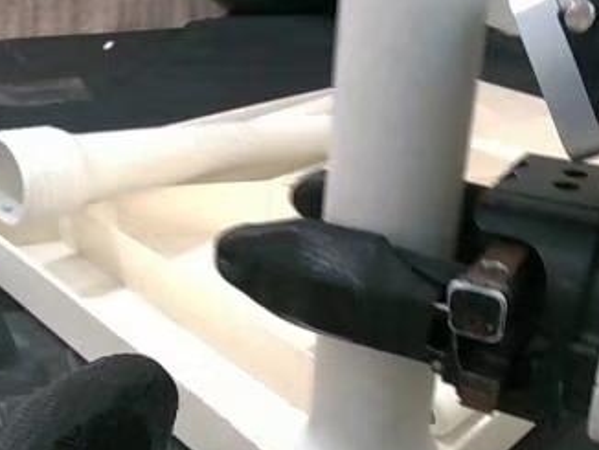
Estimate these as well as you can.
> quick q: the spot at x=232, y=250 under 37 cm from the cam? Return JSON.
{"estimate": true}
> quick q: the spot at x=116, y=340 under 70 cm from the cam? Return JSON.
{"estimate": true}
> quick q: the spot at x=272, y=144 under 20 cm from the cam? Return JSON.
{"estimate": false}
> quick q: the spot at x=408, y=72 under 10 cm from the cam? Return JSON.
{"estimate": false}
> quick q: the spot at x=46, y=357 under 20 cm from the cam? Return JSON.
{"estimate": false}
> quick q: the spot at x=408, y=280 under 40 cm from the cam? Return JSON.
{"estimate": true}
